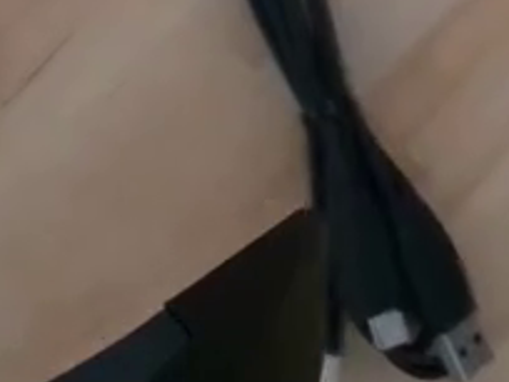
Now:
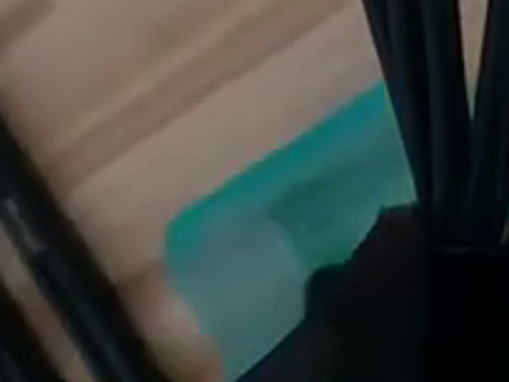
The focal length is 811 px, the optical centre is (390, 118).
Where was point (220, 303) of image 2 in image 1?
out of view
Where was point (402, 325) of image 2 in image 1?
on the gripper
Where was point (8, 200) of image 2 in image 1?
out of view
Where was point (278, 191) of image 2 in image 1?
out of view
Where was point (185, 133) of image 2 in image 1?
out of view
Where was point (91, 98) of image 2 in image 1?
out of view
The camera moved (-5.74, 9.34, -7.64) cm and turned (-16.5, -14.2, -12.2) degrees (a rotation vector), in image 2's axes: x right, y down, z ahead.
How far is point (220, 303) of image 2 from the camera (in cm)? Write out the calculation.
Match in image 1: out of view, so can't triangulate
Depth ≈ 35.9 cm
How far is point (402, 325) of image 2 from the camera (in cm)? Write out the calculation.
Match in image 1: it moves with the camera, so can't triangulate
Depth ≈ 7.2 cm
